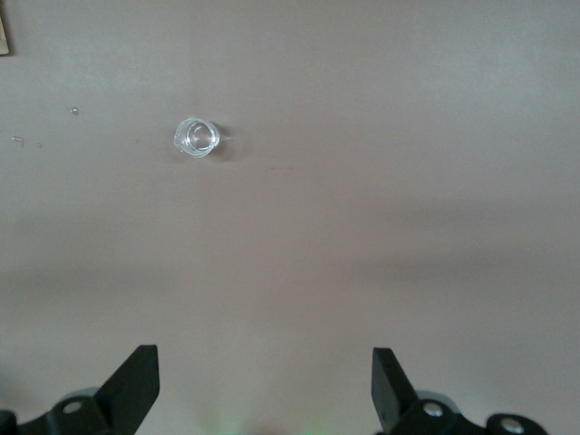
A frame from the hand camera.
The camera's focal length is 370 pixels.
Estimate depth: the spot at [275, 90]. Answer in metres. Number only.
0.495
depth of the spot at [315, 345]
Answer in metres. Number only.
0.597
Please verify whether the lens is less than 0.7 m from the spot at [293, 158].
yes
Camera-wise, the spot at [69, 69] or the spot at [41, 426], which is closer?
spot at [41, 426]
